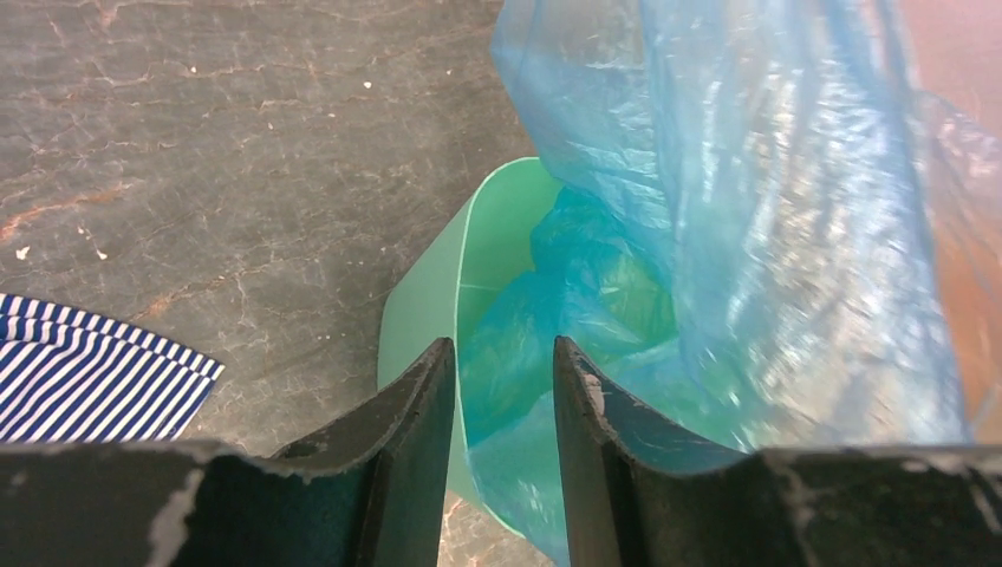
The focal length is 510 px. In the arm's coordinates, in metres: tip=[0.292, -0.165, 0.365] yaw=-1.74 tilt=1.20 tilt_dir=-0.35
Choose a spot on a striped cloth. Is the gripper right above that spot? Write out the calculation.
Striped cloth: at (102, 383)
Going straight down, the gripper lands at: (337, 405)
Gap right in the picture ≈ -0.173 m
Gap up in the picture ≈ 0.013 m
Picture right, in the arm's axes = (cos(yaw), sin(yaw)) = (cos(-1.74), sin(-1.74)) = (-0.168, -0.986)
Picture up, in the arm's axes = (-sin(yaw), cos(yaw)) = (0.986, -0.168)
Move = gap right * picture right + gap up * picture up = -0.173 * (-0.168, -0.986) + 0.013 * (0.986, -0.168) = (0.042, 0.168) m
Target = tip + move = (0.292, -0.165) + (0.042, 0.168) = (0.334, 0.003) m
Length of the move = sqrt(0.042^2 + 0.168^2) = 0.173 m
Lined up (within 0.02 m)? 0.173 >= 0.02, so no
